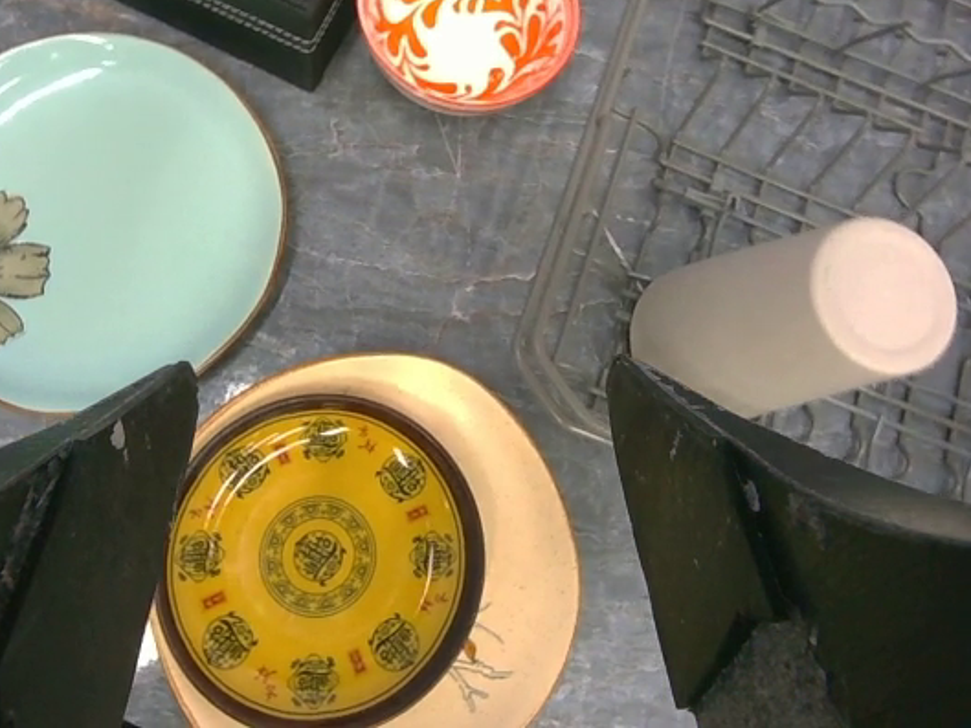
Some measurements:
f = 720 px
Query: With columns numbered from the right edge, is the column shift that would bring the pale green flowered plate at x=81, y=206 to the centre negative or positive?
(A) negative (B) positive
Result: (A) negative
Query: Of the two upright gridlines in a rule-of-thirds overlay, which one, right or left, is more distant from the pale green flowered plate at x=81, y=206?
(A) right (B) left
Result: (A) right
